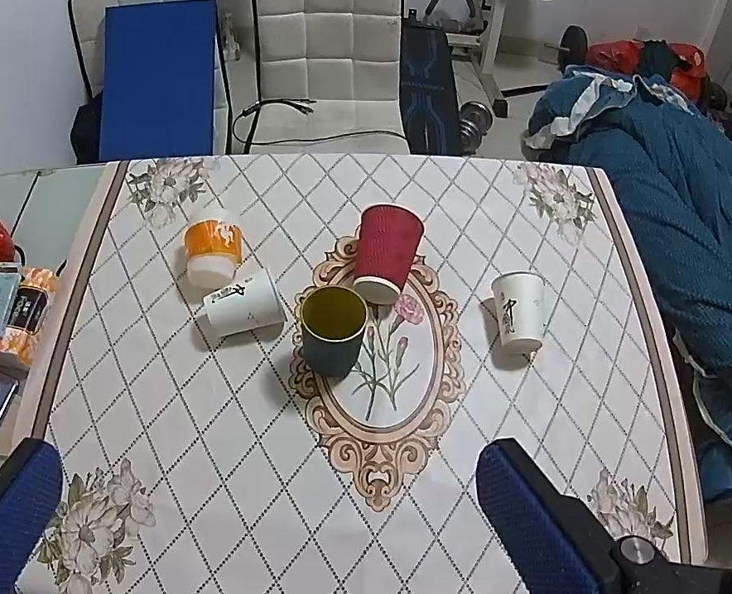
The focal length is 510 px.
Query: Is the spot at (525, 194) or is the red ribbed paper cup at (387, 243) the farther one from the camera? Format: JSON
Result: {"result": "spot at (525, 194)"}
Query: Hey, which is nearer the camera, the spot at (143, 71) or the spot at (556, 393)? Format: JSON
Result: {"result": "spot at (556, 393)"}
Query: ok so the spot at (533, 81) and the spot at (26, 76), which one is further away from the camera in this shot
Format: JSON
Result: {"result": "spot at (533, 81)"}
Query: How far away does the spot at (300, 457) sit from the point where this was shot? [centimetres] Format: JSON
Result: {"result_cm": 55.5}
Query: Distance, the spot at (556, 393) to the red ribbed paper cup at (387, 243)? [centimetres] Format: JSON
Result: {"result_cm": 29.6}
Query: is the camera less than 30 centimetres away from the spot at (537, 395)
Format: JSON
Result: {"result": false}
